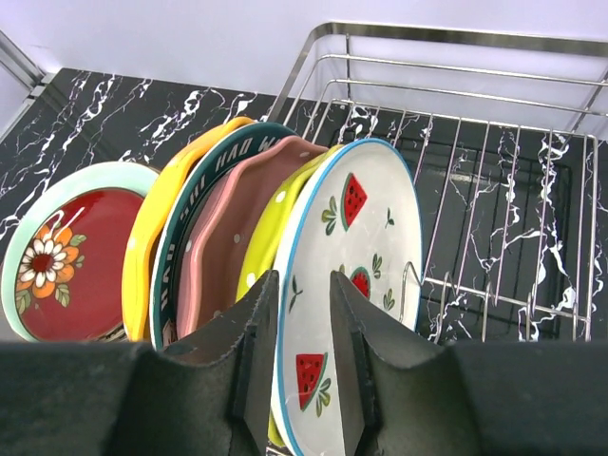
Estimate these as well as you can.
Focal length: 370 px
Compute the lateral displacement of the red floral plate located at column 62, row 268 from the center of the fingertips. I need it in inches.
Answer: Close to 9.6 in to the left.
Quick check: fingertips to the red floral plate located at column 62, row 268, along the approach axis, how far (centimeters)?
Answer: 13.0 cm forward.
